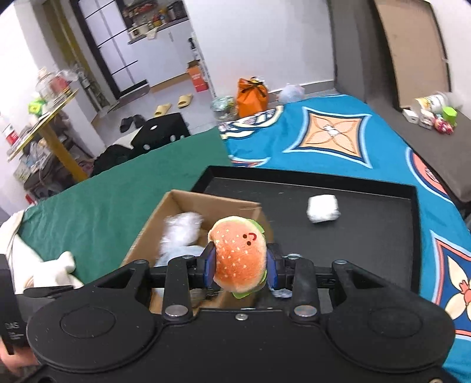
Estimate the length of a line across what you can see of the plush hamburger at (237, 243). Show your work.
Real size ≈ 4.8 cm
Opposite edges: (234, 216), (243, 293)
Apparent size = √((243 - 234)² + (293 - 216)²) = 78 px
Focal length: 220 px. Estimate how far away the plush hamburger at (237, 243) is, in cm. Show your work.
Depth = focal length · real size / apparent size = 220 · 4.8 / 78 = 13.5 cm
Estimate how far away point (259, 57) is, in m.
1.258
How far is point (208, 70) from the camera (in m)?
1.294
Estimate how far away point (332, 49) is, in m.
1.246
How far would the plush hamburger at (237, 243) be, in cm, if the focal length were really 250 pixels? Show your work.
Depth = focal length · real size / apparent size = 250 · 4.8 / 78 = 15.4 cm
